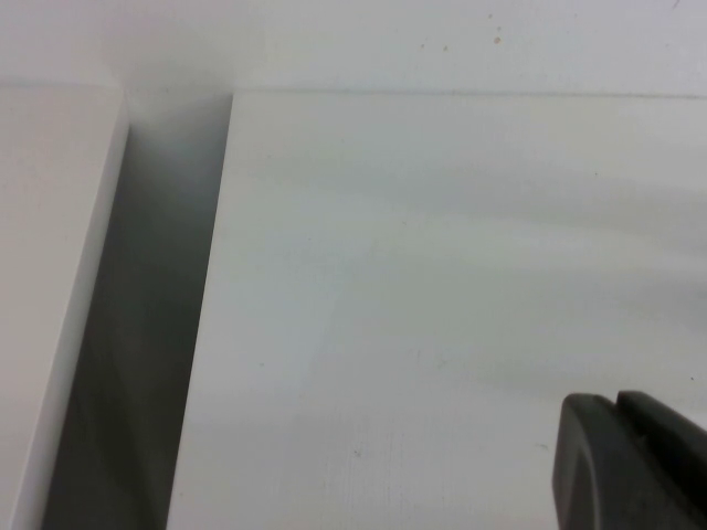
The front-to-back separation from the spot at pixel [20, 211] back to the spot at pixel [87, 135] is 59 mm.
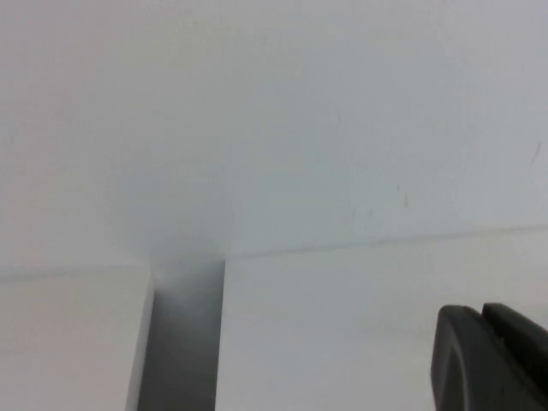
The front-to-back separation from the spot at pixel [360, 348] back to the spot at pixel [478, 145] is 113 mm.
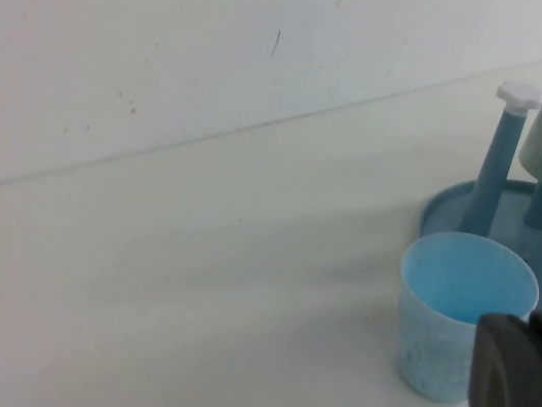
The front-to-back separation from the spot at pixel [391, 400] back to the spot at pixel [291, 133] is 222 mm.
